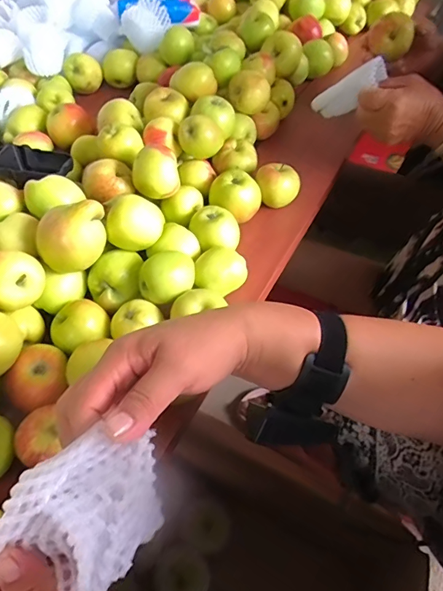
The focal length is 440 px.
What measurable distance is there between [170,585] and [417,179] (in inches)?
33.34

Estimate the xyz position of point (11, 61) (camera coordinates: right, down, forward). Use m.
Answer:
(-0.357, -0.400, 0.741)

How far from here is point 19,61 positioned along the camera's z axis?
0.754 meters

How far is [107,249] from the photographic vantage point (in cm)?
50.0

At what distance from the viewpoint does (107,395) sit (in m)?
0.267

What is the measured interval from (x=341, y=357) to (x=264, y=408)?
7.1 cm

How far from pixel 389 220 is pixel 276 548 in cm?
68.7

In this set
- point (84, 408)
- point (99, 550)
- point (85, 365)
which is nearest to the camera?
point (99, 550)

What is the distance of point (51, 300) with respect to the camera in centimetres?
48.3

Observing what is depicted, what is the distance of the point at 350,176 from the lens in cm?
93.3

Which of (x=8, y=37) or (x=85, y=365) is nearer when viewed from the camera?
(x=85, y=365)

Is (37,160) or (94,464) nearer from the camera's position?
(94,464)

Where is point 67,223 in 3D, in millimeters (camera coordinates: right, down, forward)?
(-152, -71, 432)

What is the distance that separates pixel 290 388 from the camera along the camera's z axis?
0.331m

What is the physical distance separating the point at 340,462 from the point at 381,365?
0.740ft

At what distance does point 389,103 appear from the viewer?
55.1 cm

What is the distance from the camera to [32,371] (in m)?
0.424

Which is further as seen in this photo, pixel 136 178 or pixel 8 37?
pixel 8 37

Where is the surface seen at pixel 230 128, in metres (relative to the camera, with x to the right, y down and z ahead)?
(0.013, -0.239, 0.626)

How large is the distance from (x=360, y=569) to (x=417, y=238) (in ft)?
1.707

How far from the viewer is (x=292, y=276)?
0.856m

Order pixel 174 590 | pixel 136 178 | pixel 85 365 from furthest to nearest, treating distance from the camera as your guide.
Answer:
pixel 174 590 > pixel 136 178 > pixel 85 365

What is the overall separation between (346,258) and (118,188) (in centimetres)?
43.0
